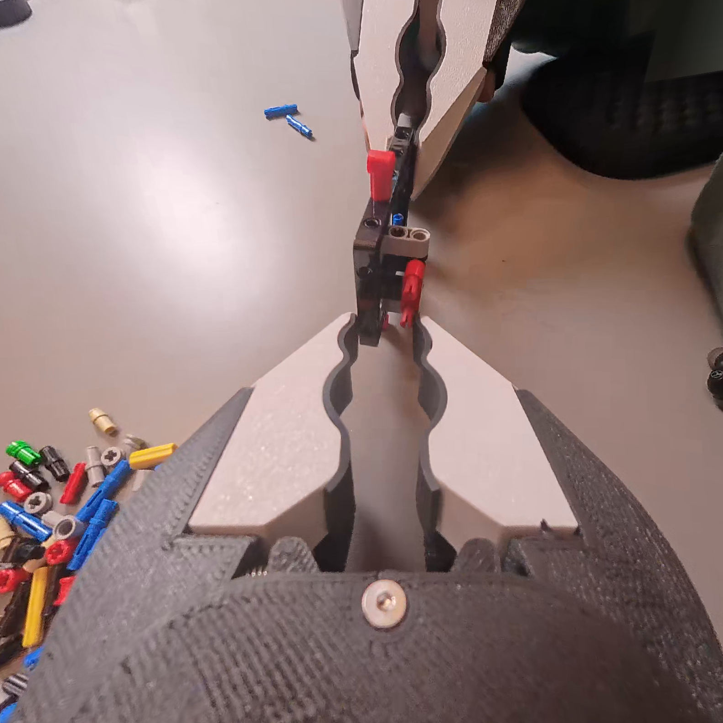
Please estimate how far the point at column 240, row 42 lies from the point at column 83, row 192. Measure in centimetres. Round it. 19 centimetres
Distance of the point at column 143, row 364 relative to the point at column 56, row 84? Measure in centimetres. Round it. 25 centimetres
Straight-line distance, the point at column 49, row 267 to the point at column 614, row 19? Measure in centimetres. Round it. 41 centimetres
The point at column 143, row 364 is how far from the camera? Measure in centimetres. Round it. 18 centimetres
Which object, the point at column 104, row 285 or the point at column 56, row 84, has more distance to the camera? the point at column 56, row 84
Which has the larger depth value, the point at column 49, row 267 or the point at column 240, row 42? the point at column 240, row 42
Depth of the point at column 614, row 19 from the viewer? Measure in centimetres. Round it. 25 centimetres
